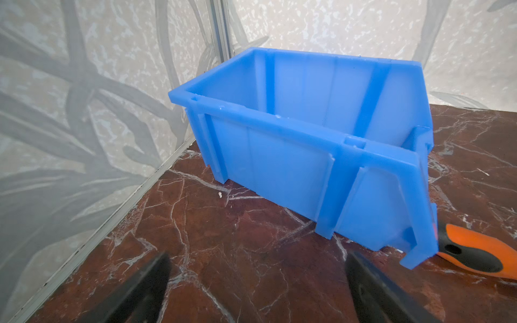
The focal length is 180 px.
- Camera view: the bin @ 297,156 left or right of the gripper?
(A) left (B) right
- (B)
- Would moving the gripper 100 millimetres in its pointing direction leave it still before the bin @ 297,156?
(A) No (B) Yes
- (A)
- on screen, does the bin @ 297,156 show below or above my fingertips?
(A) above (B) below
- (A)
